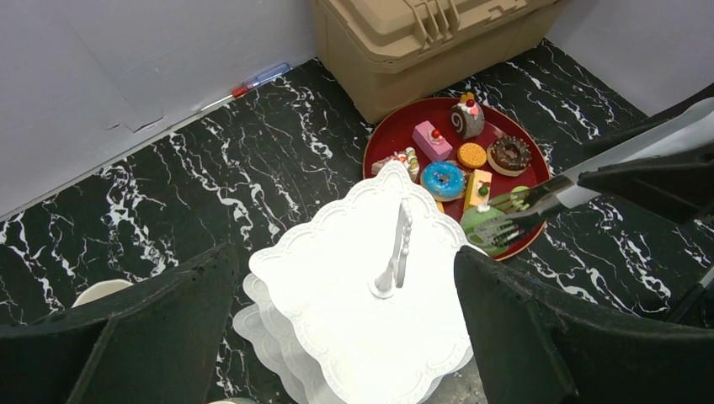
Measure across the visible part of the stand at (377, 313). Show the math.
True size ~ 14.6 cm
Edges: (303, 224), (437, 385)
Apparent size = sqrt((437 - 303)**2 + (385 - 224)**2) = 209 px
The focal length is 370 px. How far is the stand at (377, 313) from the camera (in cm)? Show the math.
Distance = focal length * true size / apparent size = 370 * 14.6 / 209 = 25.8 cm
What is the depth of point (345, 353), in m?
0.244
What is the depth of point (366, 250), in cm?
28.0
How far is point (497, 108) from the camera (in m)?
0.668
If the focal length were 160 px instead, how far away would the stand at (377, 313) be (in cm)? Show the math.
Distance = focal length * true size / apparent size = 160 * 14.6 / 209 = 11.2 cm
